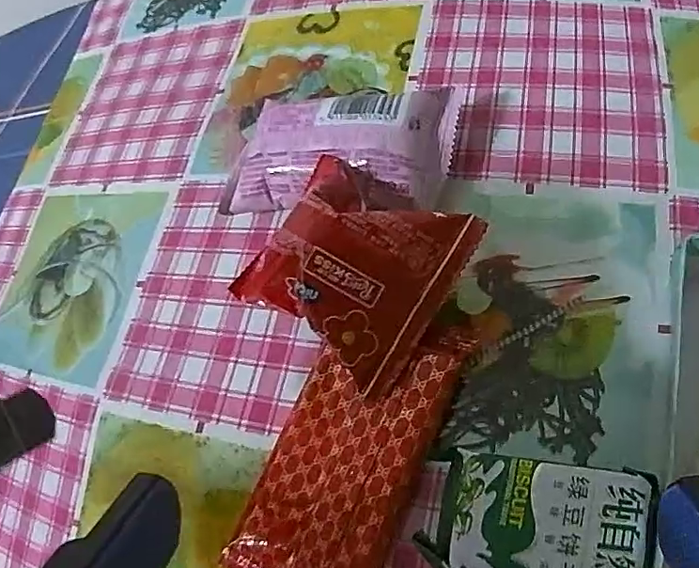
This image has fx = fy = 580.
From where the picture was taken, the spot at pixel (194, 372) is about 25.1 cm away.
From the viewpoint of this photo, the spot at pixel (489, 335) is 21.8 cm away.
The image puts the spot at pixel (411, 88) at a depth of 28.2 cm.
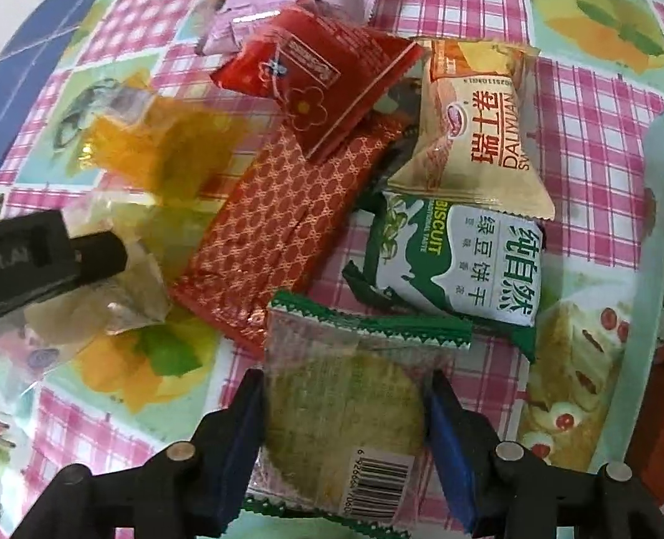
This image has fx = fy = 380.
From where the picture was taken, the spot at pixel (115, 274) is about 14.2 cm away.
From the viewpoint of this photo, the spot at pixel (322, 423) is 10.1 cm away.
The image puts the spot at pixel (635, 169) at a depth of 15.0 cm.
